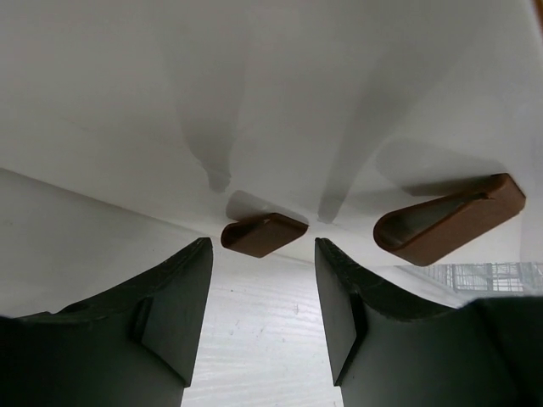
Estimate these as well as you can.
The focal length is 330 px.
- larger camera distance pixel column 504, row 149 or the brown handle near column 264, row 234: the brown handle near column 264, row 234
- the brown handle near column 264, row 234 / pixel column 103, row 312 distance: 7.8 centimeters
- Euclidean distance pixel column 141, row 225 to pixel column 343, row 89: 13.3 centimeters
- more remote of pixel column 46, row 192 and pixel column 141, row 225: pixel column 141, row 225
